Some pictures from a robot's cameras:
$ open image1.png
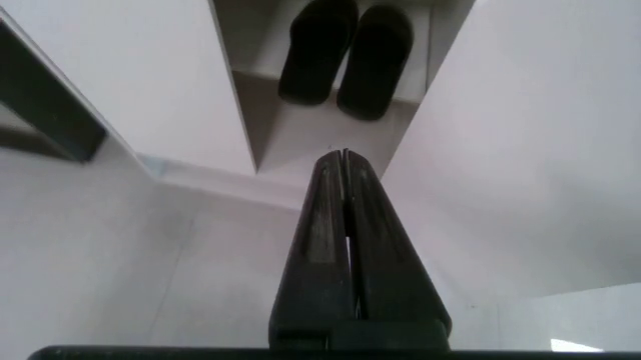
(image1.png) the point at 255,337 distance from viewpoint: 62.8 cm
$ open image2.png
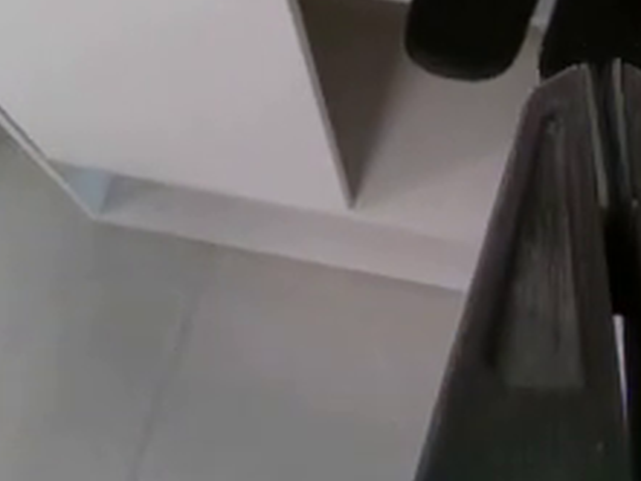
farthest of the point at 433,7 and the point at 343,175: The point at 343,175
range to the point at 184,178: 83.5 cm
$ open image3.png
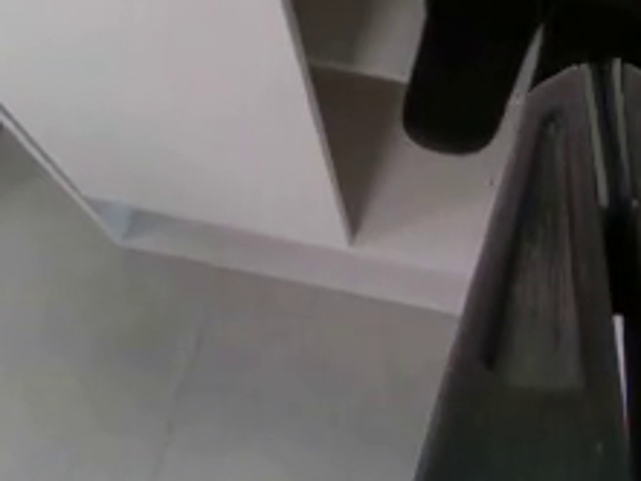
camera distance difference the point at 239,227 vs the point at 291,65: 30.4 cm
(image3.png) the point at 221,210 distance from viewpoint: 92.3 cm
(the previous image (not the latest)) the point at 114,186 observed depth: 94.2 cm
